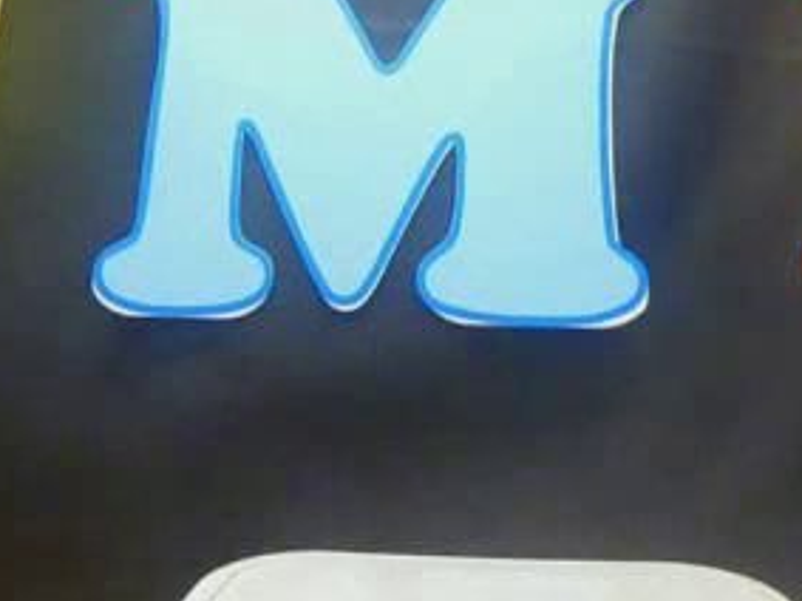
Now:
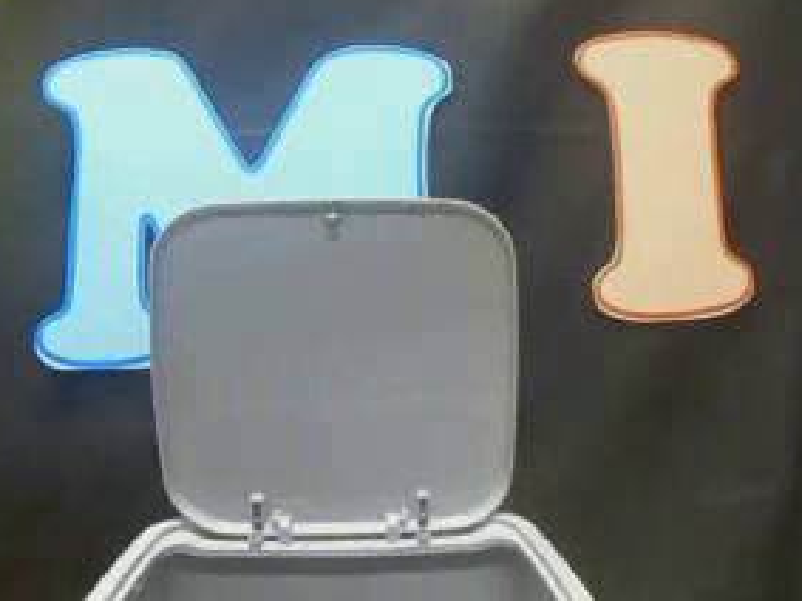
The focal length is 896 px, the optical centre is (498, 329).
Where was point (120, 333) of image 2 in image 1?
[202, 271]
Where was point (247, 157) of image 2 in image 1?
[382, 55]
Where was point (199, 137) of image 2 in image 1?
[322, 27]
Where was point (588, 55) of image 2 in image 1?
out of view
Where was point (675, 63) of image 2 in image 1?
out of view
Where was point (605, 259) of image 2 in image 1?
out of view
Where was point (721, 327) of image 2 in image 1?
out of view
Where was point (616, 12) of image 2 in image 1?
out of view
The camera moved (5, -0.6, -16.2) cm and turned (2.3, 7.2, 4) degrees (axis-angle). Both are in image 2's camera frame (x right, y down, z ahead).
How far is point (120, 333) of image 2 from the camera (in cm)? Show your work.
Match in image 1: (202, 271)
Lens distortion: too large to triangulate
Estimated depth ≈ 67.8 cm
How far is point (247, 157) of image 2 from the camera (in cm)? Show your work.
Match in image 1: (382, 55)
Lens distortion: too large to triangulate
Estimated depth ≈ 70.9 cm
